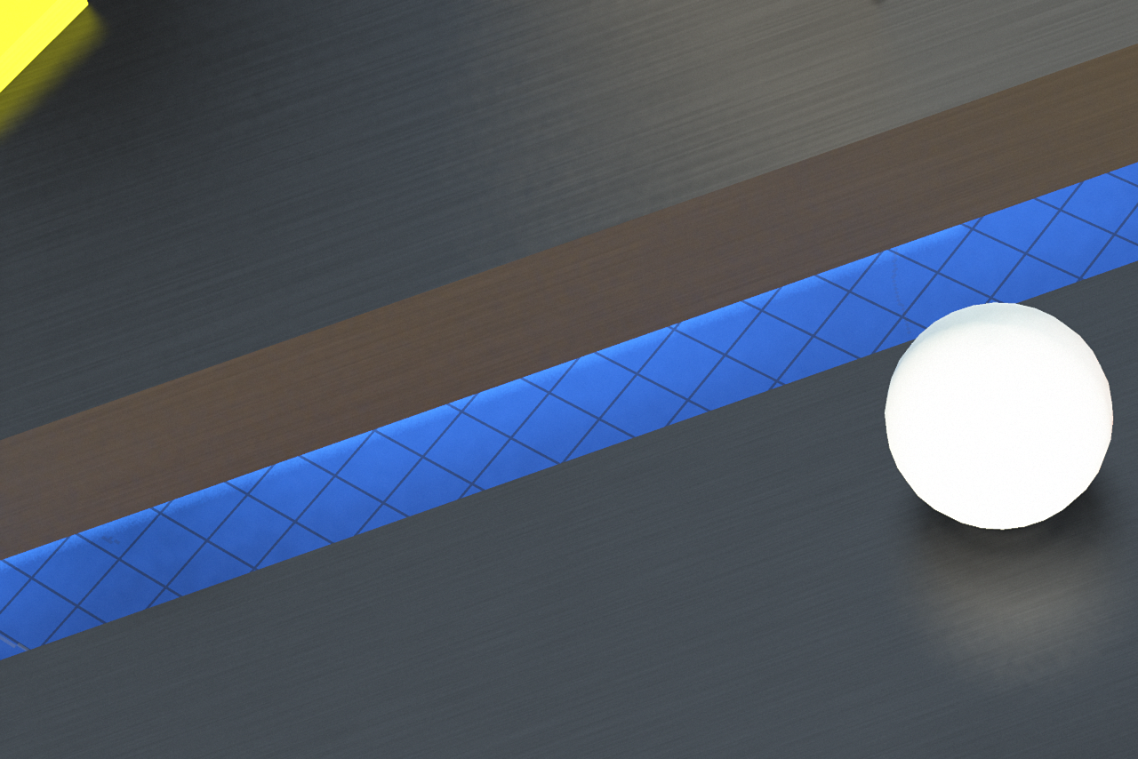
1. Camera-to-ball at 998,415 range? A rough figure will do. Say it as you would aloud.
Six hundred sixteen millimetres.
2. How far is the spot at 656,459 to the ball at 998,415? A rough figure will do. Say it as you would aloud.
Eighty-three millimetres.
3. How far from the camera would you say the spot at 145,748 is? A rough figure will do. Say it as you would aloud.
Six hundred fifty-three millimetres.
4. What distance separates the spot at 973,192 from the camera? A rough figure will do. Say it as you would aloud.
Three hundred eighteen millimetres.
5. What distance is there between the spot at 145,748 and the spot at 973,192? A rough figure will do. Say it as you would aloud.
Three hundred sixty-seven millimetres.
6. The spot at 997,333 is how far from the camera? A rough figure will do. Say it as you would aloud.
Six hundred twenty-three millimetres.
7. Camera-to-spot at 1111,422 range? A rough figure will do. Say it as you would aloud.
Six hundred thirty-three millimetres.
